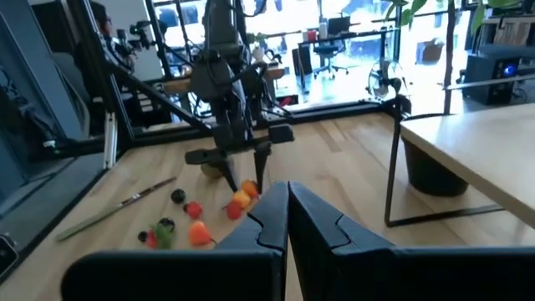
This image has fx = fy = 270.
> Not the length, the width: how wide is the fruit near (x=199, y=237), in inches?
Around 1.1 inches, I'd say.
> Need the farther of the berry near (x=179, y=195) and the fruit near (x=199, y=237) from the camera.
the berry
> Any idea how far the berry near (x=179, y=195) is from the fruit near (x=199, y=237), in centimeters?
About 12.8 centimeters, straight-line.
